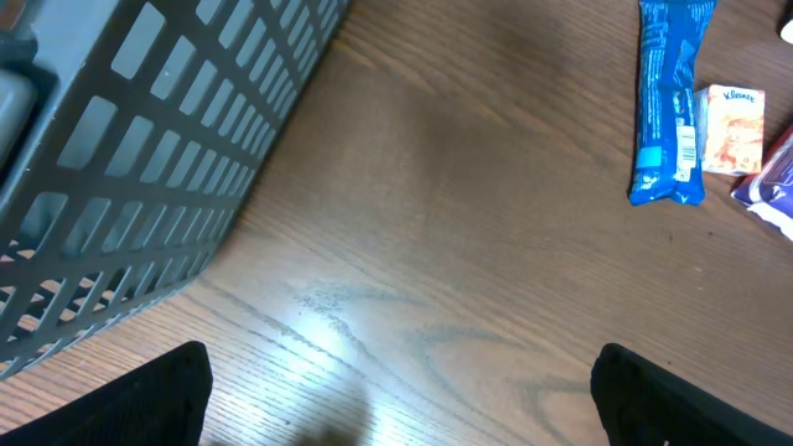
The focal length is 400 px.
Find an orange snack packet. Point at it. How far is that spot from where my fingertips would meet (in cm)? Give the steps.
Where the fingertips would meet: pixel (395, 366), depth ≈ 9.5 cm
Orange snack packet: pixel (731, 107), depth ≈ 35.2 cm
Ahead = object depth - fingertip depth = 35.2 - 9.5 = 25.7 cm
Right of the fingertips ≈ 29.5 cm
Down from the fingertips ≈ -13.7 cm
Straight-line distance = sqrt(ahead^2 + right^2 + down^2) = sqrt(25.7^2 + 29.5^2 + (-13.7)^2) = 41.5 cm
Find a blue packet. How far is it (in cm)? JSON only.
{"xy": [675, 19], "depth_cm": 35.8}
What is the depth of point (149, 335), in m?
0.353
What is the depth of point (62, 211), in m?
0.139
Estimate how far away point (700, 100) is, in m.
0.360
